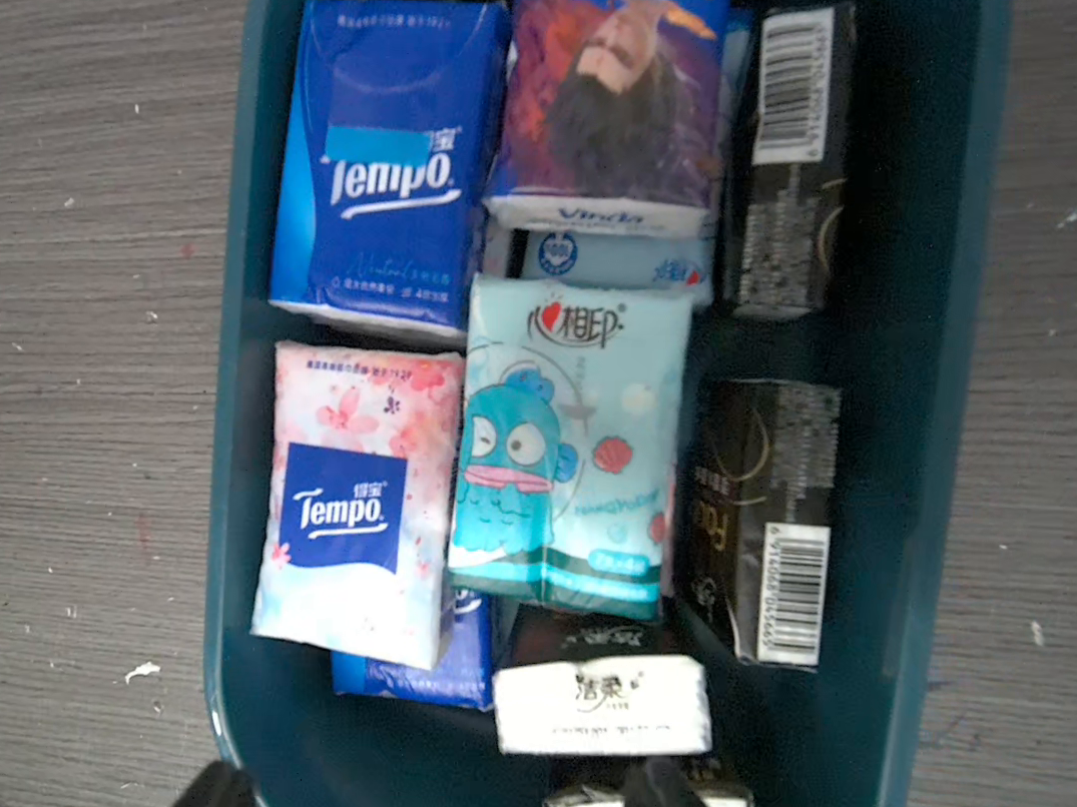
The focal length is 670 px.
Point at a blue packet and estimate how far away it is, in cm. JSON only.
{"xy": [402, 63], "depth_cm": 16.3}
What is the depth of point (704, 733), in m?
0.150
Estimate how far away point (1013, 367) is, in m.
0.188
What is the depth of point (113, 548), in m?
0.264
